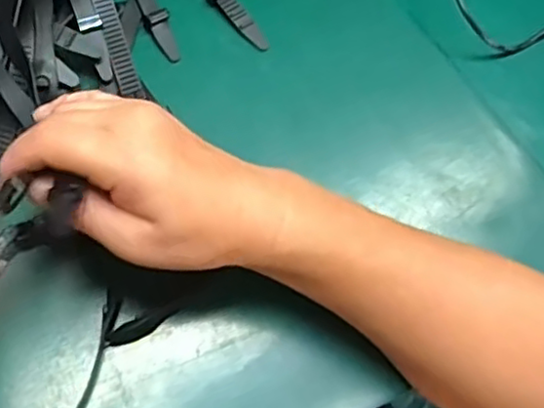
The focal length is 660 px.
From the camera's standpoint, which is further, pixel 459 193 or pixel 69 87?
pixel 459 193

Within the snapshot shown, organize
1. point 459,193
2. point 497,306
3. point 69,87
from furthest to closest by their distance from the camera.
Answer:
1. point 459,193
2. point 69,87
3. point 497,306

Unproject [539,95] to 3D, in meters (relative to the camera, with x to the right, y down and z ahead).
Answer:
(0.162, -0.071, 0.451)

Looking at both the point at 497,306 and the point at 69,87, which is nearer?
the point at 497,306

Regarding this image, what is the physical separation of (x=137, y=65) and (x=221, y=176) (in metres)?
0.14

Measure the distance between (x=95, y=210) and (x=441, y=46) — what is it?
0.892 ft

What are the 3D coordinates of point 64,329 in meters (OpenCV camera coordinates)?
(-0.110, 0.066, 0.351)

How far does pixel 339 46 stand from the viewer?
0.44m

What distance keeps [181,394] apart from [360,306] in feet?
0.31

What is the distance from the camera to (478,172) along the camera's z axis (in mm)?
420

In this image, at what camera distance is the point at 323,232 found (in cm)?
31.7

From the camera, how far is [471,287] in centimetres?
33.2

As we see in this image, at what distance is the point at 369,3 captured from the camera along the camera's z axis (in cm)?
45.9

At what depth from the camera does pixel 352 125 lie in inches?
16.46

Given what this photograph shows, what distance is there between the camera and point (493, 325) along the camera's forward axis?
328 mm

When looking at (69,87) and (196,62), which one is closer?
(69,87)

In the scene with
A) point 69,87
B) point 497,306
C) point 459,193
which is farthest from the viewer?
point 459,193

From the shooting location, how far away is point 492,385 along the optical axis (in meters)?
0.33

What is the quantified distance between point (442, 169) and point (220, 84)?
13.8cm

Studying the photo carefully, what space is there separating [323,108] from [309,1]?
84 mm

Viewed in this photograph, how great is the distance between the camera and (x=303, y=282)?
0.33 meters

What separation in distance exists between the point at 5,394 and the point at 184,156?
0.15m

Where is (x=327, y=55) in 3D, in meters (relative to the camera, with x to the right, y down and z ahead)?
(0.035, -0.096, 0.434)
